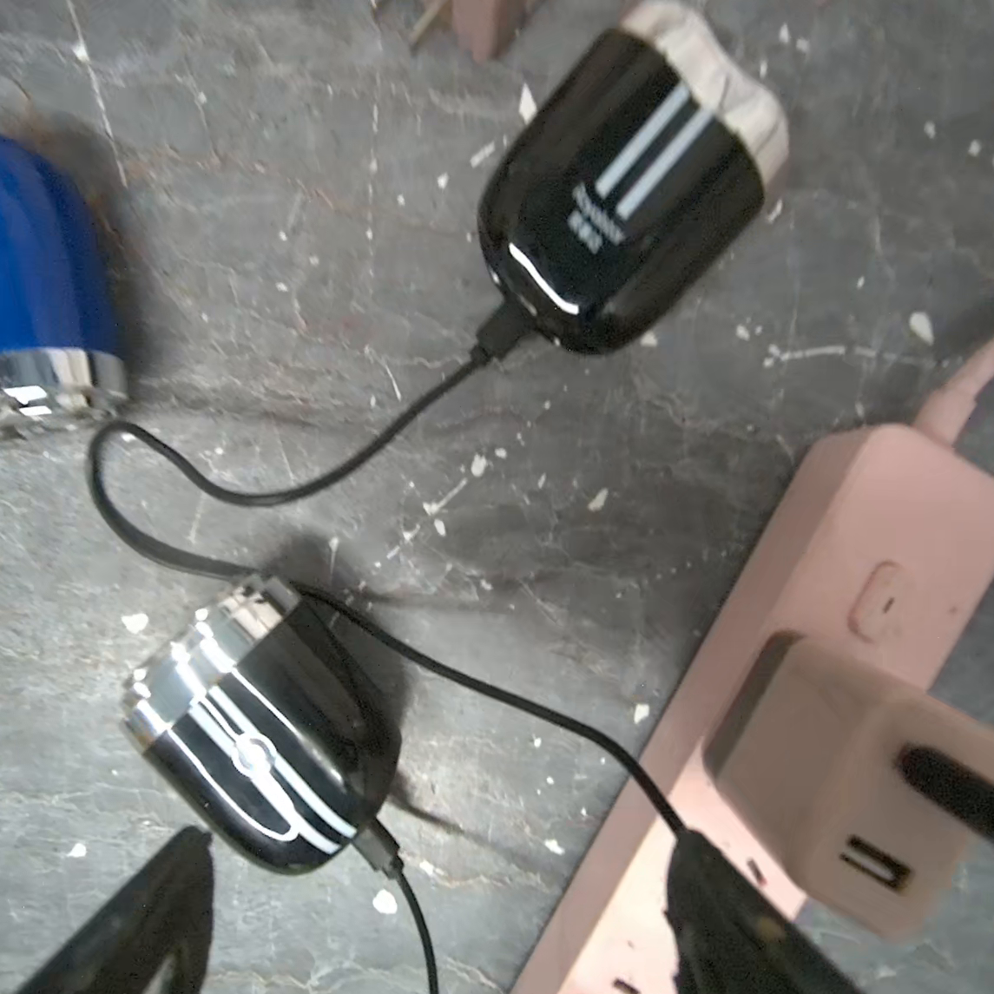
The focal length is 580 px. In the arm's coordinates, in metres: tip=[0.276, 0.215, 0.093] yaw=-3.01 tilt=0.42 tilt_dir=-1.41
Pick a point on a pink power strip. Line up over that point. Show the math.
Pink power strip: at (892, 529)
Going straight down, the gripper lands at: (456, 687)
Gap right in the image ≈ 0.109 m
Gap up in the image ≈ 0.048 m
Image right, in the arm's axes = (cos(yaw), sin(yaw)) = (cos(-3.01), sin(-3.01)) = (-0.991, -0.131)
Image up, in the arm's axes = (-sin(yaw), cos(yaw)) = (0.131, -0.991)
Move = gap right · image right + gap up · image up = 0.109 · (-0.991, -0.131) + 0.048 · (0.131, -0.991) = (-0.102, -0.062) m
Target = tip + move = (0.276, 0.215) + (-0.102, -0.062) = (0.174, 0.153) m
Distance to move = √((-0.102)² + (-0.062)²) = 0.119 m
Already lined up (within 0.02 m)? 0.119 ≥ 0.02, so no
